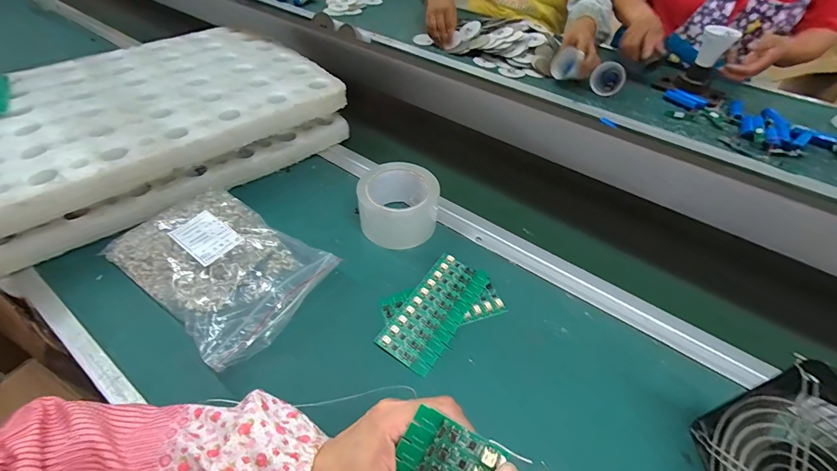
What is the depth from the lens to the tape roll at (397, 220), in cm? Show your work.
Edges: (397, 161), (397, 249)
Real span parallel to the image plane ≈ 11.5 cm
Apparent span = 249 − 161 = 88 px
Focal length ≈ 360 px
Depth = focal length × real span ÷ apparent span = 360 × 11.5 ÷ 88 = 47.0 cm
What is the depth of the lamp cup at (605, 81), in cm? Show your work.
Edges: (589, 79), (626, 78)
Real span parallel to the image plane ≈ 8.4 cm
Apparent span = √((626 − 589)² + (79 − 78)²) = 37 px
Depth = focal length × real span ÷ apparent span = 360 × 8.4 ÷ 37 = 81.7 cm
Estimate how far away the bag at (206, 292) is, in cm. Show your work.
Edges: (162, 210), (279, 334)
Real span parallel to the image plane ≈ 19.8 cm
Apparent span = √((279 − 162)² + (334 − 210)²) = 170 px
Depth = focal length × real span ÷ apparent span = 360 × 19.8 ÷ 170 = 41.9 cm
